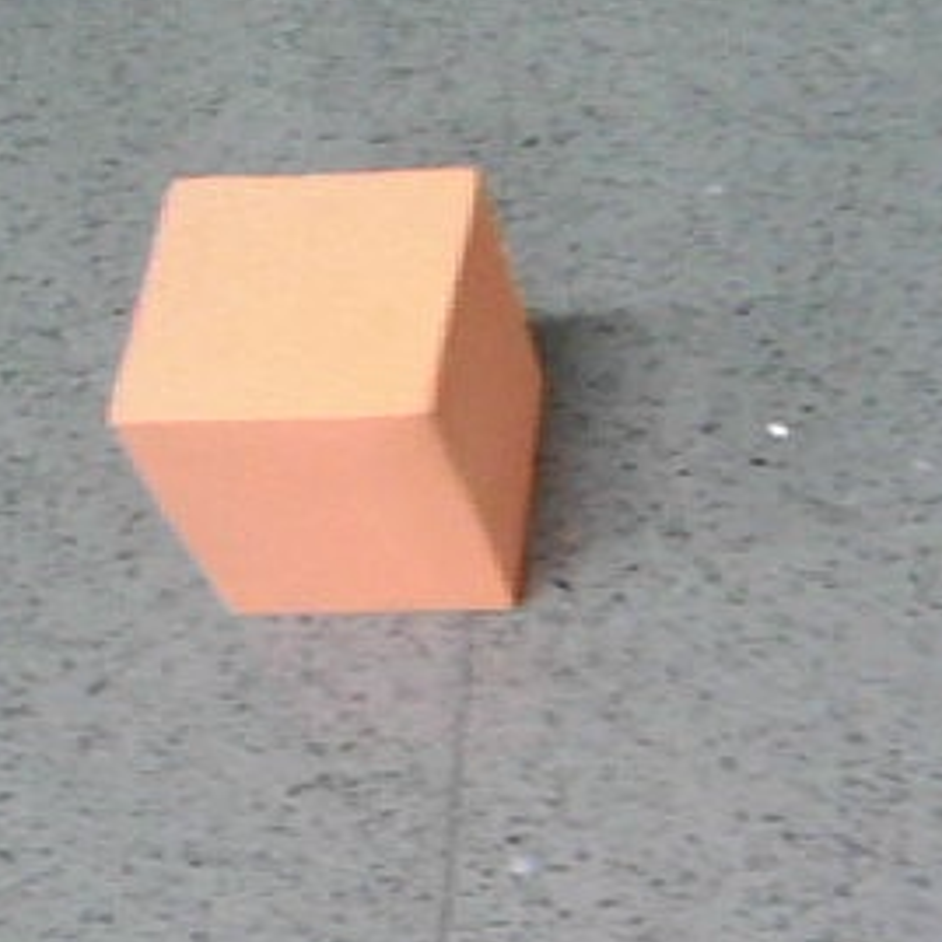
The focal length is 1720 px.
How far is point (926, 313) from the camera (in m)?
0.382
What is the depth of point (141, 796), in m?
0.339
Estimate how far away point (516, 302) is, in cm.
35.4
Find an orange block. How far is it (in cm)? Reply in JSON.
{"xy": [323, 407], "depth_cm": 30.3}
